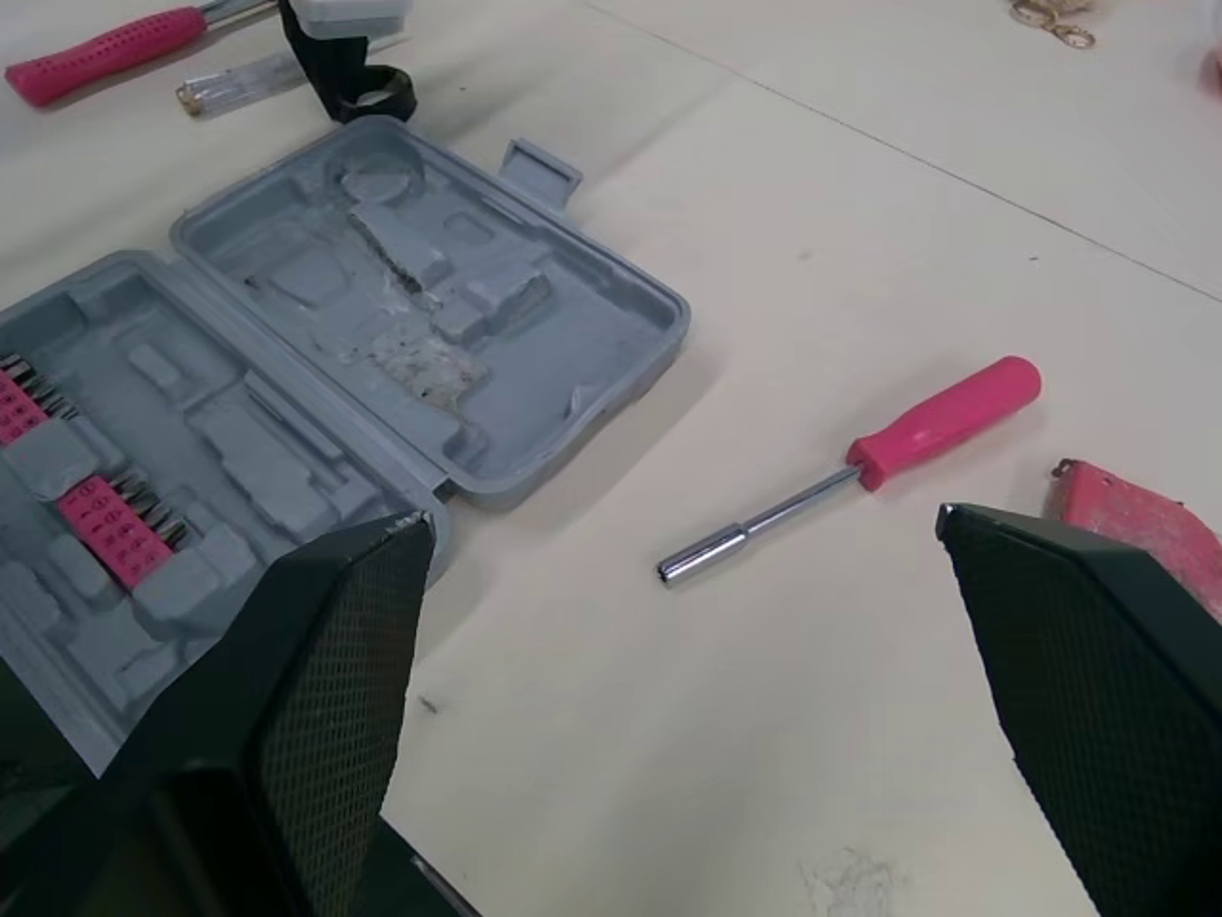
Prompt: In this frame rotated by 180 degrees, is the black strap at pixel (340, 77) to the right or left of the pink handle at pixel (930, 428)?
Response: right

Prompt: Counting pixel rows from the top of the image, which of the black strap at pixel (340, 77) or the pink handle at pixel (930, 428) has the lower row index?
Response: the black strap

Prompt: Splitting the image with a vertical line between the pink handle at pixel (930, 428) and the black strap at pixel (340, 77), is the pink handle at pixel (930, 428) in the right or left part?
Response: right

